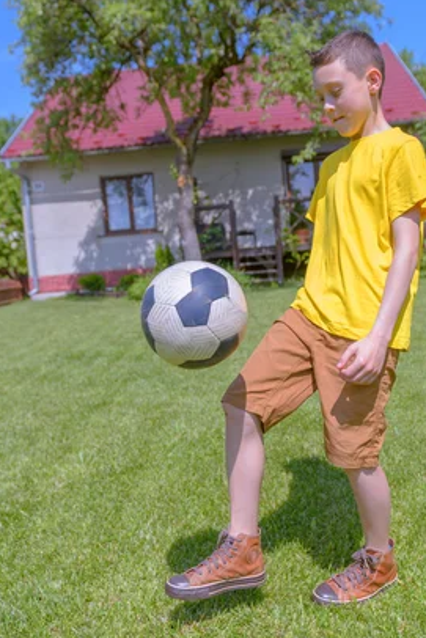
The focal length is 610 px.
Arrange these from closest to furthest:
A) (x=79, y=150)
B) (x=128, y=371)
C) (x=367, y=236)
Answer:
1. (x=367, y=236)
2. (x=128, y=371)
3. (x=79, y=150)

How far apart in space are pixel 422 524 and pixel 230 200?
48.7 feet

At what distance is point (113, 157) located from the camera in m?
17.2

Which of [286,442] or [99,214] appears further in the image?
[99,214]

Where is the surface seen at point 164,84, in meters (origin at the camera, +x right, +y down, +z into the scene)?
(-1.15, -5.56, 14.29)

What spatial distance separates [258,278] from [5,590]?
1371 cm

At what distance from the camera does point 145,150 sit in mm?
16951

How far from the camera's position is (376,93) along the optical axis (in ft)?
6.97

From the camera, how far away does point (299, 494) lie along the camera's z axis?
3062mm

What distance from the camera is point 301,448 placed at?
12.1ft

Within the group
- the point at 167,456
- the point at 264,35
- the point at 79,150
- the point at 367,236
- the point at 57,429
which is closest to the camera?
the point at 367,236

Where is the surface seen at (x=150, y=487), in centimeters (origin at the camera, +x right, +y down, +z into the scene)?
(-33, 89, 325)

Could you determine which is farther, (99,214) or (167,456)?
(99,214)

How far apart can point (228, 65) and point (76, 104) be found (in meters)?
3.83

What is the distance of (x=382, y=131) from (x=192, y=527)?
188cm

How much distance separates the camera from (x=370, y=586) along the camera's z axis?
2137 mm

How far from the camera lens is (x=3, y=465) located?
3.85 meters

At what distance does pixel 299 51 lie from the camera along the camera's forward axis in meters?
11.6

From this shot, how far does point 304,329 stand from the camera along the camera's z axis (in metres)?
2.19

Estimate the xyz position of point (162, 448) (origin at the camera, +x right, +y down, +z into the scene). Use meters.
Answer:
(-0.31, 0.81, 3.83)

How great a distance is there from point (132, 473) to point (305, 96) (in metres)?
10.6

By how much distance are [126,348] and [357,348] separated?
5842mm

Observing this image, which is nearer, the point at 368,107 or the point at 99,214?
the point at 368,107
